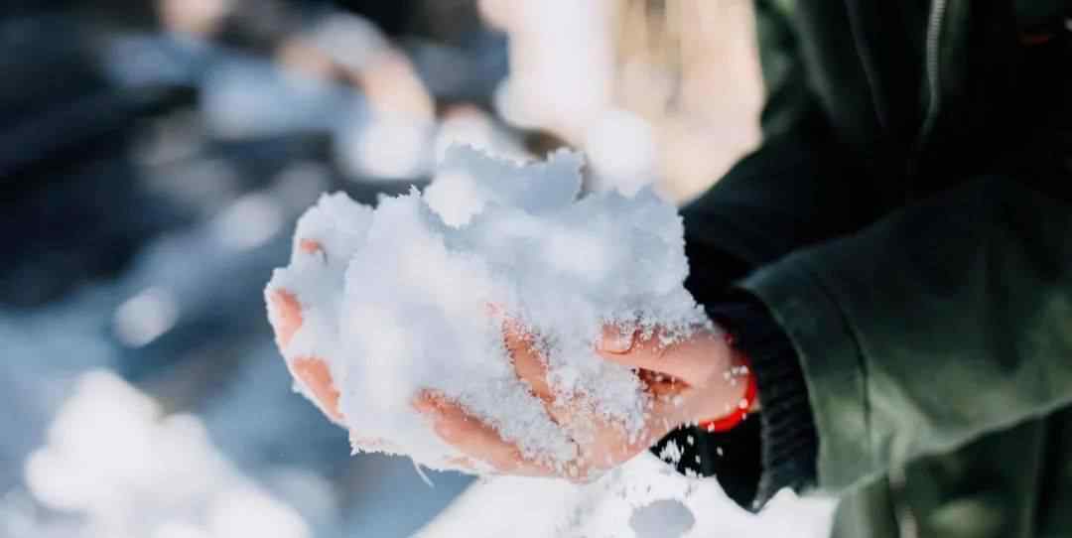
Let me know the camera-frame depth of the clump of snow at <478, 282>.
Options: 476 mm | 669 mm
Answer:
476 mm
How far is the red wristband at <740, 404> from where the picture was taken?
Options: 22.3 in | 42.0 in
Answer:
22.3 in
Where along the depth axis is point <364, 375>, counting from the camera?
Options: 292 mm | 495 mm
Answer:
495 mm
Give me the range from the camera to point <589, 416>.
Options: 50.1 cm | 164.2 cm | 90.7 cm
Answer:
50.1 cm
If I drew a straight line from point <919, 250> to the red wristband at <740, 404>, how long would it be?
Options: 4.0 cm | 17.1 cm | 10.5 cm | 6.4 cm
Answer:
10.5 cm
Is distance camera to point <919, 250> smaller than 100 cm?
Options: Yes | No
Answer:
Yes
